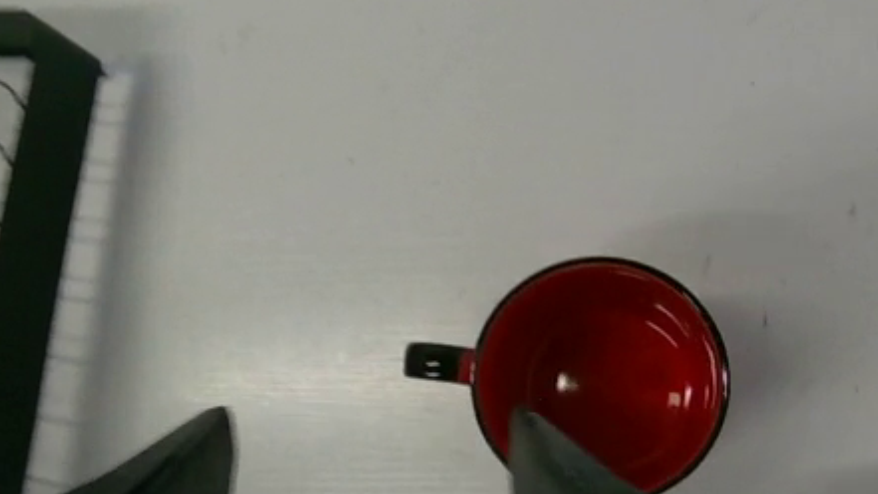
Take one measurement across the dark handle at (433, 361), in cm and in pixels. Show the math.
Real size ≈ 2.7 cm
Opposite edges: (404, 358), (470, 366)
Size in pixels = √((470 - 404)² + (366 - 358)²) = 66 px
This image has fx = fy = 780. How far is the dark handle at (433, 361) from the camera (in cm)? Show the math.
Distance = focal length × real size / size in pixels = 780 × 2.7 / 66 = 31.9 cm
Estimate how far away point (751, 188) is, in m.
0.343
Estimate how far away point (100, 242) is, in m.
0.454
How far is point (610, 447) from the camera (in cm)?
34.4
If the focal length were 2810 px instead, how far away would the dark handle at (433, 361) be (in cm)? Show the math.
Distance = focal length × real size / size in pixels = 2810 × 2.7 / 66 = 115.0 cm
